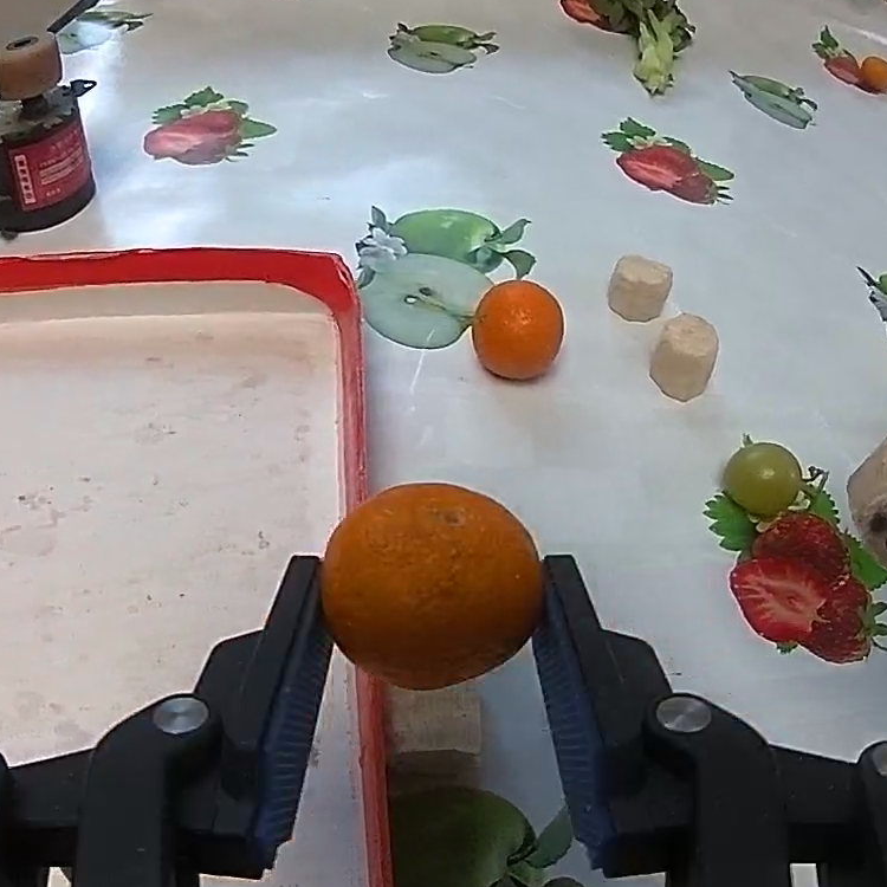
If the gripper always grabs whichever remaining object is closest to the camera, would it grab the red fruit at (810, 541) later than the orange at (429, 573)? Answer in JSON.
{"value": "yes"}
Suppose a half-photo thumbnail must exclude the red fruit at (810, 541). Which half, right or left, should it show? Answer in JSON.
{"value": "left"}
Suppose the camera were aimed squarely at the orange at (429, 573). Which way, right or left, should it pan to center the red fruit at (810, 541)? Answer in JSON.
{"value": "right"}
